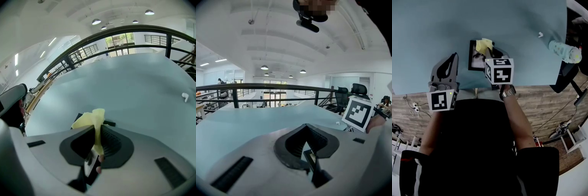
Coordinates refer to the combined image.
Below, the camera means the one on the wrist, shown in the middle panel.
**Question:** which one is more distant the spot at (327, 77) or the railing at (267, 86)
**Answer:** The spot at (327, 77)

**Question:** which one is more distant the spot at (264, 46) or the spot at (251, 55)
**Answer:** The spot at (251, 55)

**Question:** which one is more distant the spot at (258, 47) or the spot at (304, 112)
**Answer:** The spot at (258, 47)

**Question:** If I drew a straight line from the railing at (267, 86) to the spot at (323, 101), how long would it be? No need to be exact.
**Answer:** 4.1 m

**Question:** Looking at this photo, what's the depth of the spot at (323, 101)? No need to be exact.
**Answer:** 4.0 m

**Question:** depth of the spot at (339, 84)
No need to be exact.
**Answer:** 4.4 m

